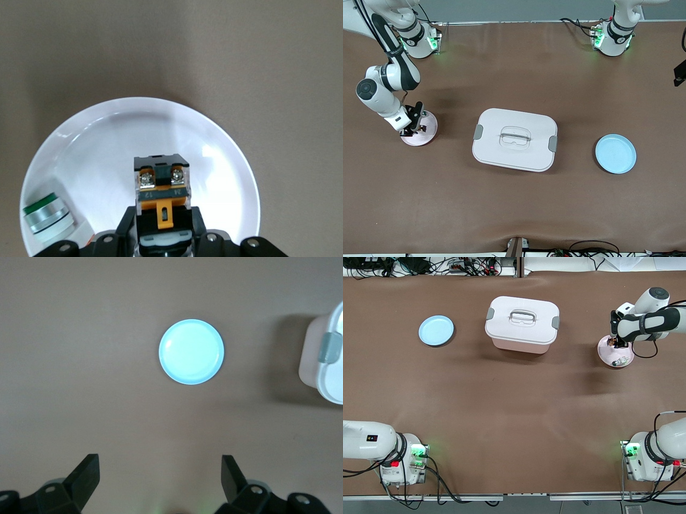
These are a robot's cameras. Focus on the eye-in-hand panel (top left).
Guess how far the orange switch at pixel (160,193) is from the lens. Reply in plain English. That's 130 millimeters.
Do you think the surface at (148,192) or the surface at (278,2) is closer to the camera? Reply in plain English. The surface at (148,192) is nearer.
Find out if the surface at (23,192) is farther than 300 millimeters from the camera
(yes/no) no
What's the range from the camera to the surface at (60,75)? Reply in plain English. 190 millimeters.
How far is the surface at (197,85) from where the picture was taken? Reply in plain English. Close to 189 millimeters.
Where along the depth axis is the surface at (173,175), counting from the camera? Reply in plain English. About 138 millimeters from the camera.
